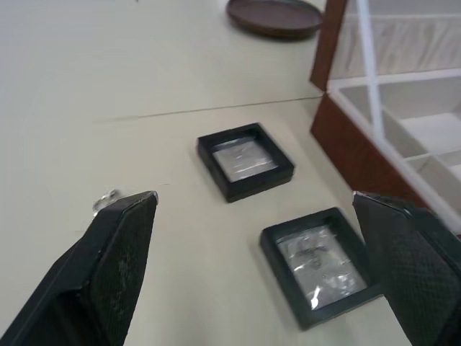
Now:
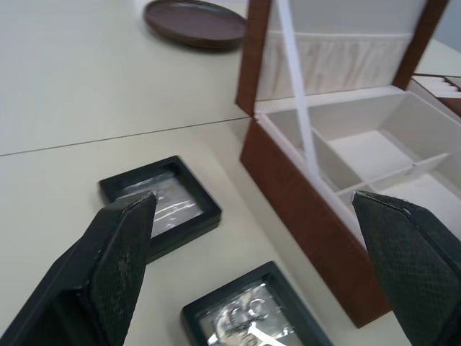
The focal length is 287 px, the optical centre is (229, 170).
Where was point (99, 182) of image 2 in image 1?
[198, 138]
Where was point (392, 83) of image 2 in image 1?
out of view
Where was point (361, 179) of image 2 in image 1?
[427, 150]
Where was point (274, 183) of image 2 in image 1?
[341, 148]
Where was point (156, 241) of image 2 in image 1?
[239, 185]
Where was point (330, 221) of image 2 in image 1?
[392, 176]
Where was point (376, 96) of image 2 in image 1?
[452, 77]
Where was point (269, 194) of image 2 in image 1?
[337, 159]
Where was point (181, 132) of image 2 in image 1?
[259, 107]
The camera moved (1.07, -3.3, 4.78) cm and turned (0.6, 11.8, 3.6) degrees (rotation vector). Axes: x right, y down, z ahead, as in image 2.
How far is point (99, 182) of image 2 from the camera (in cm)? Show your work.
Same point in image 1: (198, 138)
Lens distortion: small
Without the rotation = (198, 138) rotated by (-0.6, -11.8, -3.6) degrees = (134, 144)
Disparity in y = 144 - 182 = -38 px
Pixels from centre = 144 - 170 = -26 px
Depth = (focal length * move down - pixels from centre * move ahead) / disparity = (287 * (-3.3) - (-26) * 4.78) / (-38) = (-947.1 - (-124.28)) / (-38) = -822.82 / (-38) = 21.7 cm
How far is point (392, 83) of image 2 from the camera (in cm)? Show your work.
Same point in image 1: out of view, so can't triangulate
Depth by eye ≈ 34.6 cm
